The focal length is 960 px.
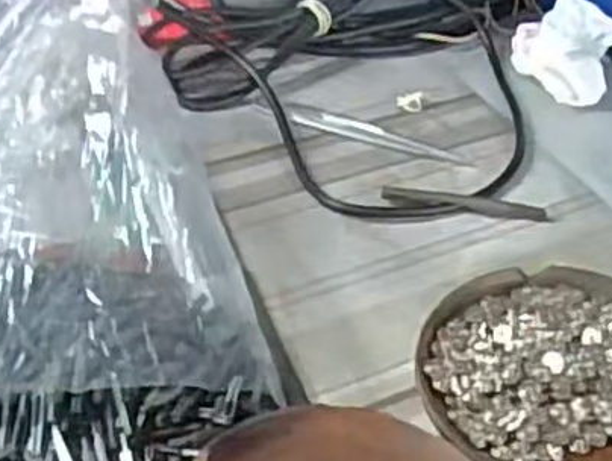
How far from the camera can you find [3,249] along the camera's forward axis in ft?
1.210

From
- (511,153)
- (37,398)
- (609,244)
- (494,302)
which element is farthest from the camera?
(511,153)

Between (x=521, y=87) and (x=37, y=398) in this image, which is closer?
(x=37, y=398)

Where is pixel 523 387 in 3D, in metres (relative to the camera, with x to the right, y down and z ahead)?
(0.080, 0.058, 0.353)

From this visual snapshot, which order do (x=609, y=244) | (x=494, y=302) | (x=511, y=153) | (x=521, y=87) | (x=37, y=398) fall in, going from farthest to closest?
(x=521, y=87) > (x=511, y=153) > (x=609, y=244) > (x=494, y=302) > (x=37, y=398)

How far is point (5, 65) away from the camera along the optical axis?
421 mm

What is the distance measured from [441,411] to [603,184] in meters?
0.192

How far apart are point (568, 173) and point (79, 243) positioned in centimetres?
25.4

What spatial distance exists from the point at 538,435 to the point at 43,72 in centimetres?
25.2

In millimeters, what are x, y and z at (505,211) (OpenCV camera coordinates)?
(96, -9, 462)

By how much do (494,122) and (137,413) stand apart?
0.276m

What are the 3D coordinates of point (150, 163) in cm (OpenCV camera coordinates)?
(-6.4, -2.8, 40.0)

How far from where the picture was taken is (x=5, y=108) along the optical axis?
40.8 centimetres

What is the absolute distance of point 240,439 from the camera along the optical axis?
338 millimetres

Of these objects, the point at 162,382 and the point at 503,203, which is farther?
the point at 503,203

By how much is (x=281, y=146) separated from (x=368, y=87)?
0.255 ft

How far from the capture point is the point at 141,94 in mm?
415

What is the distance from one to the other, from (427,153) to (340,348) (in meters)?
0.148

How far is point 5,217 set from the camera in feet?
1.232

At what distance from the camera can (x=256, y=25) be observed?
0.581 meters

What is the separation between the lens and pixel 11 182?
38.5cm

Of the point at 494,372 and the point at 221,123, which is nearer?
the point at 494,372

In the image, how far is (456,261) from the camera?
0.436m
